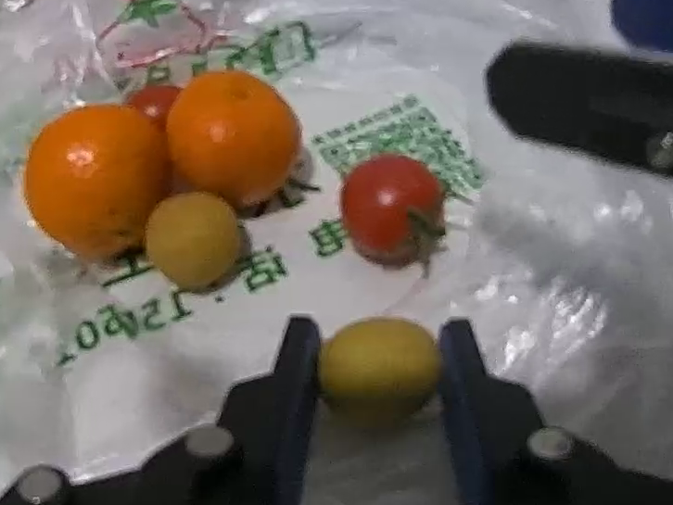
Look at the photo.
Starting from the centre of the picture, which direction leads toward the printed plastic bag at column 212, row 339, right or left?
A. left
B. right
A
Which side should I shove the printed plastic bag at column 212, row 339 from, right or left, so it slides out of the frame across the more distant side edge?
A. left
B. right
A
